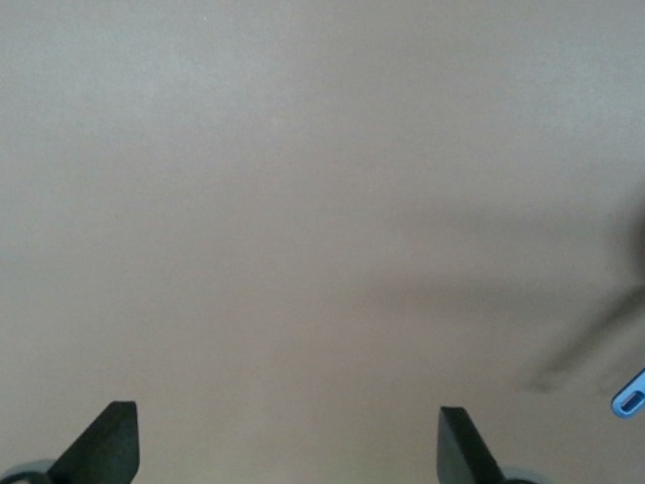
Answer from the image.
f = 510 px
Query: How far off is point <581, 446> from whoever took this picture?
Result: roughly 678 mm
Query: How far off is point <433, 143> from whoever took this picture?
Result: roughly 600 mm
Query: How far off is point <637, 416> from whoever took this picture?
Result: roughly 667 mm
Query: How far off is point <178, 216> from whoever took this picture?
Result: roughly 623 mm
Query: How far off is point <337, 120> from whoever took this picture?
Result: roughly 596 mm
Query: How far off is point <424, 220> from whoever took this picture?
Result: roughly 619 mm
